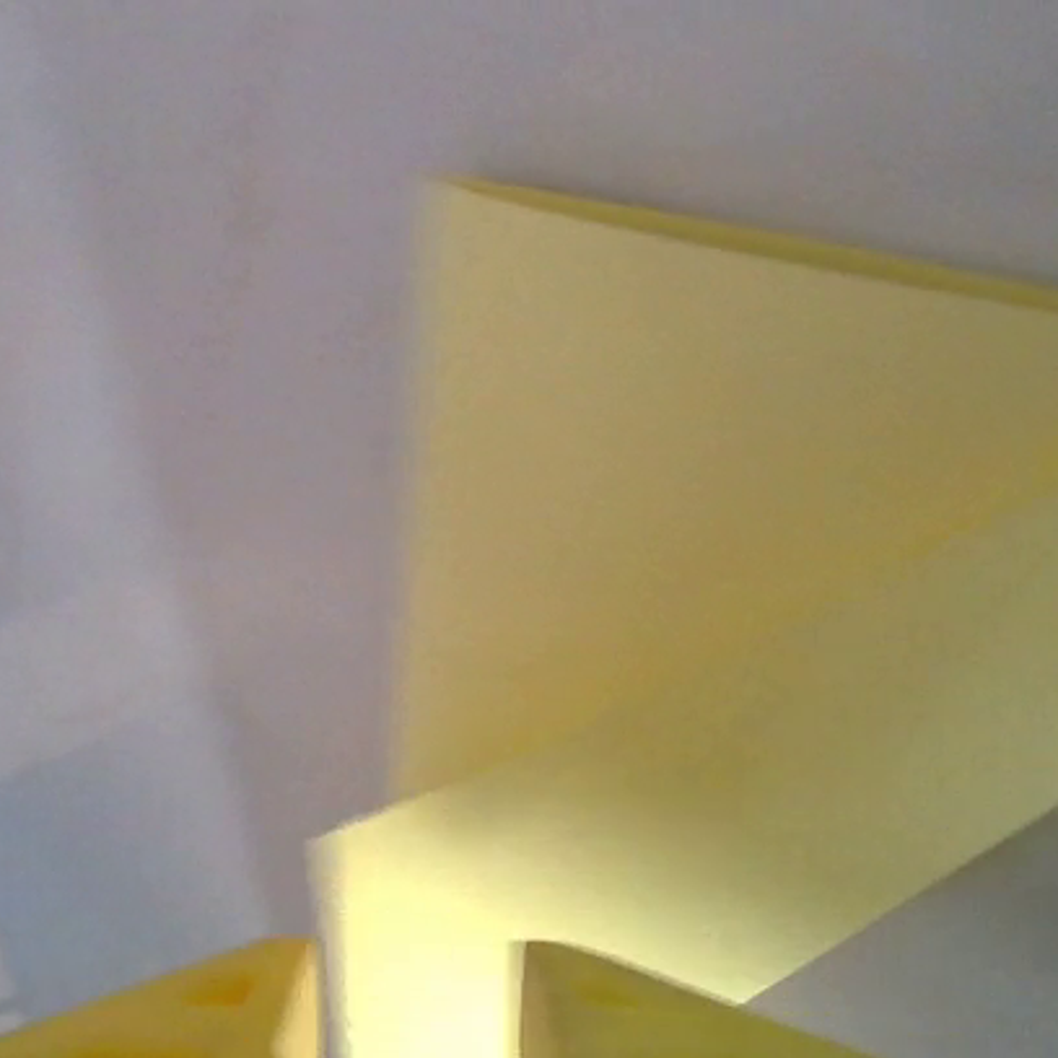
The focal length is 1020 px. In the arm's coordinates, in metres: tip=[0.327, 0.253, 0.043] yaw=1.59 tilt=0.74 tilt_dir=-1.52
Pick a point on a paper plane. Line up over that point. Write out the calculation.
Paper plane: pixel (722, 600)
Spot straight below the gripper: (622, 814)
Gap right in the image ≈ 0.008 m
Gap up in the image ≈ 0.030 m
Image right, in the arm's axes = (cos(yaw), sin(yaw)) = (cos(1.59), sin(1.59)) = (-0.019, 1.000)
Image up, in the arm's axes = (-sin(yaw), cos(yaw)) = (-1.000, -0.019)
Move = gap right × image right + gap up × image up = 0.008 × (-0.019, 1.000) + 0.030 × (-1.000, -0.019) = (-0.030, 0.007) m
New position = tip + move = (0.327, 0.253) + (-0.030, 0.007) = (0.297, 0.260) m
Distance to move = √((-0.030)² + 0.007²) = 0.031 m
Lined up to begin with (within 0.02 m)? 0.031 ≥ 0.02, so no
